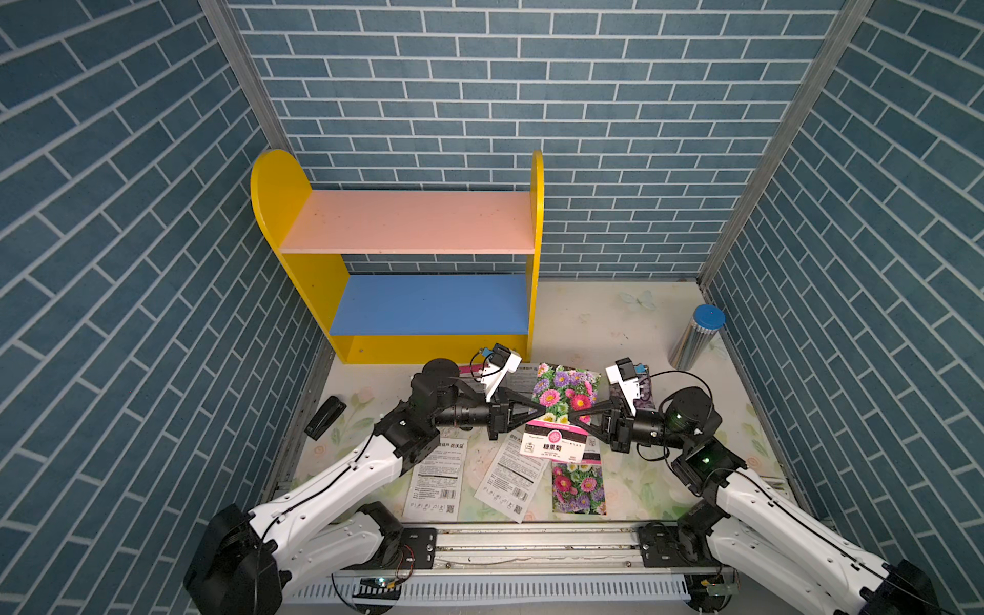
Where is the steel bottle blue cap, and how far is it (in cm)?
(698, 332), 90.1 cm
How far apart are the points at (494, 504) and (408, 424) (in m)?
0.352
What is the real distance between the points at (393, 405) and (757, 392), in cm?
97.3
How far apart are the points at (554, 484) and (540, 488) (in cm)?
3.2
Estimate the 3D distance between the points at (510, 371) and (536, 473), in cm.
34.9
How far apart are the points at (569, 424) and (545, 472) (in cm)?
24.1
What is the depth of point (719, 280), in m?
1.208
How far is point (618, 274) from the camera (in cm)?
127.0
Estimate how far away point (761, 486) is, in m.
0.540
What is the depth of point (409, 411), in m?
0.610
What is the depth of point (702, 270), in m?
1.246
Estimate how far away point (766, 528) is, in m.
0.511
